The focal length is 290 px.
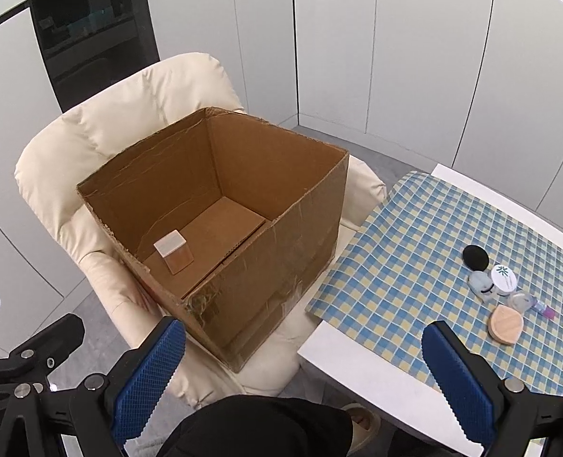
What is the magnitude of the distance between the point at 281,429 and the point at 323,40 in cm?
148.0

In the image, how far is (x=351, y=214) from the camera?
1.831ft

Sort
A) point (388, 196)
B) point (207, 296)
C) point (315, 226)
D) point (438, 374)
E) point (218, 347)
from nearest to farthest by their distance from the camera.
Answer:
point (438, 374), point (207, 296), point (218, 347), point (315, 226), point (388, 196)

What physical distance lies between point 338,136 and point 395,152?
0.336 m

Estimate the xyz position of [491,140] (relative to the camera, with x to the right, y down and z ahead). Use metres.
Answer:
(0.880, -0.386, 0.973)

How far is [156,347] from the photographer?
3.43 inches

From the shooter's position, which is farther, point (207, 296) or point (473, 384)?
point (207, 296)

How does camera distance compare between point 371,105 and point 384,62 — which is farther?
point 371,105

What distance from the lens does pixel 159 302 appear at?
416mm

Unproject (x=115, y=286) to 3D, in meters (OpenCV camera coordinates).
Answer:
(-0.247, 0.083, 0.379)

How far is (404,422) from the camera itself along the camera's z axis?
0.290 m

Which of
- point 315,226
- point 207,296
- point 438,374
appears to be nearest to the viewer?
point 438,374

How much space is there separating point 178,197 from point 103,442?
553 mm

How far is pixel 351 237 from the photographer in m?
0.550

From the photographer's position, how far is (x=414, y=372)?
33.3 centimetres

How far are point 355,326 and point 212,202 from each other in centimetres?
40.4

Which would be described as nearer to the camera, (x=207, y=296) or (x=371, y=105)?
(x=207, y=296)

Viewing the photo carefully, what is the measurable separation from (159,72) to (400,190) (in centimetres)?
56.9

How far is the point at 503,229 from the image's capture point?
1.567 feet

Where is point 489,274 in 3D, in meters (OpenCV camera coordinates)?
(0.355, 0.077, 0.407)

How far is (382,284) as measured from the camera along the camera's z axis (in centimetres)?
43.2

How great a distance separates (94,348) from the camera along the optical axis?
2.780 ft

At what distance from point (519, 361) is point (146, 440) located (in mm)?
954
